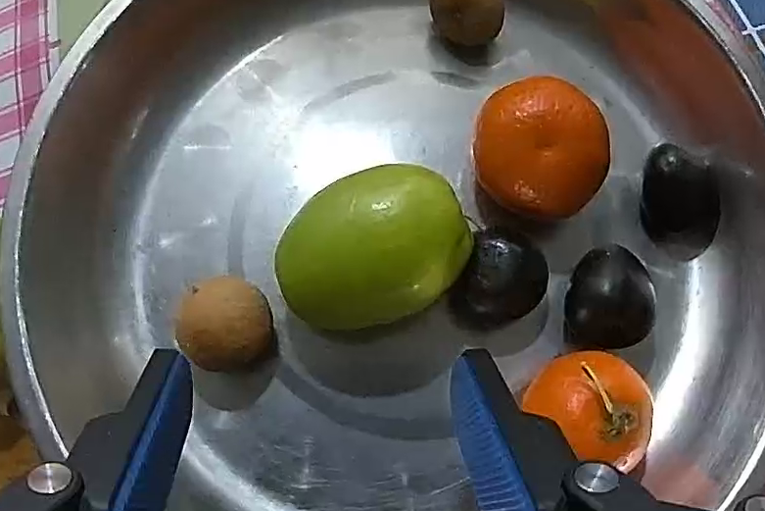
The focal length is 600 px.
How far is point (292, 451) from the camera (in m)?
0.16
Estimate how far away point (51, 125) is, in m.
0.16
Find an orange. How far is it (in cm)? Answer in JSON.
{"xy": [540, 139], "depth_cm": 14.8}
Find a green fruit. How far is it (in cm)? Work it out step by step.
Position in the image: (381, 240)
Edges: (279, 285), (461, 212)
Size in pixels = sqrt((461 - 279)^2 + (285 - 212)^2) = 196 px
Physical size: about 4.9 cm
Depth = focal length * physical size / size in pixels = 600 * 4.9 / 196 = 15.0 cm
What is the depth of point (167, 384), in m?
0.10
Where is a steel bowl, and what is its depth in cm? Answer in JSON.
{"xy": [272, 59], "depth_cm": 19.9}
